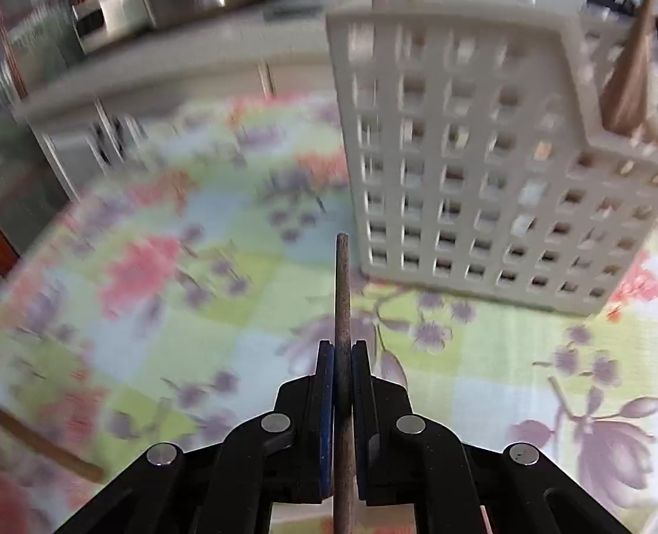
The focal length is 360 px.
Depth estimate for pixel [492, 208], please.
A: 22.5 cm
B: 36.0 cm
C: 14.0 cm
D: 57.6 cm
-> C
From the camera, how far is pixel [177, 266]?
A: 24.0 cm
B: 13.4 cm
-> A
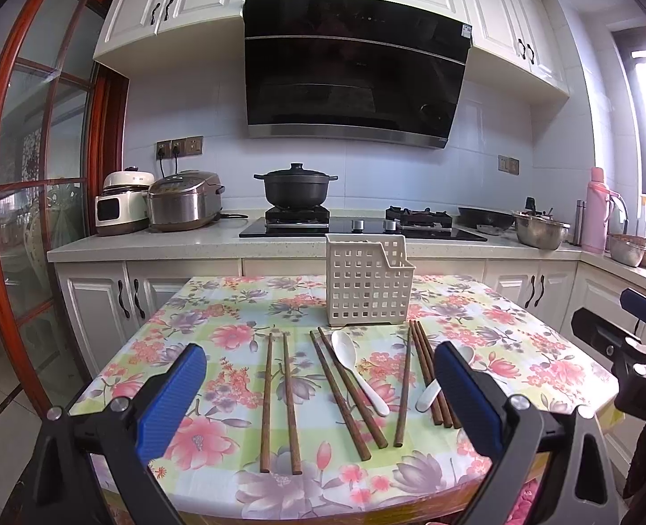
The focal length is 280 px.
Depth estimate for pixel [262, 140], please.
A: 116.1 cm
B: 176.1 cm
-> A
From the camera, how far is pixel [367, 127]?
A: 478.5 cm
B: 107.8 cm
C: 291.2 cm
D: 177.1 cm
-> B
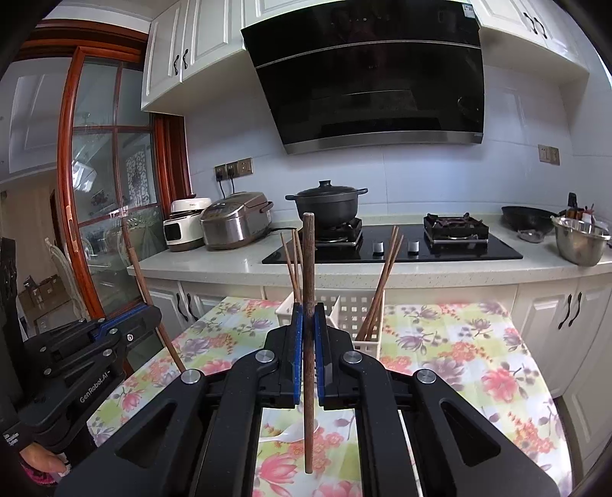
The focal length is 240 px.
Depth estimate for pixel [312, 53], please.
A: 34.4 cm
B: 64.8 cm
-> B
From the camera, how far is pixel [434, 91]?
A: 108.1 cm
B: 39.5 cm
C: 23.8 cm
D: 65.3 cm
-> D
